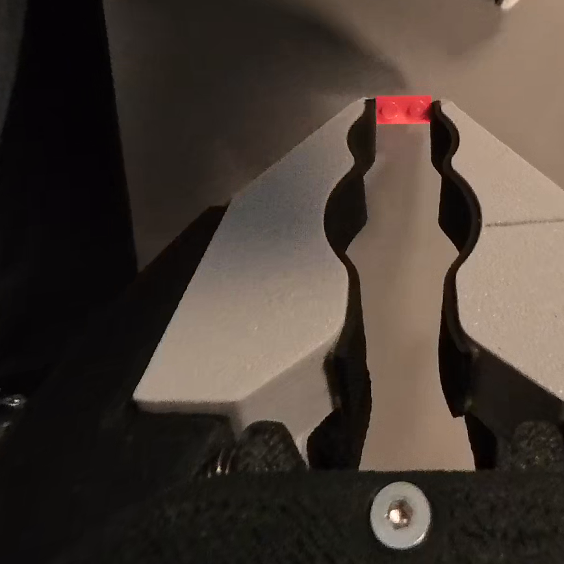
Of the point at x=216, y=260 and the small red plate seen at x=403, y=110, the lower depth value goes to the point at x=216, y=260.
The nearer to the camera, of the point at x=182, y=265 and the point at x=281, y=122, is the point at x=182, y=265.
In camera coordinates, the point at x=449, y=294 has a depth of 78 millimetres.
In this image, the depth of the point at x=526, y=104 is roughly 142 millimetres.
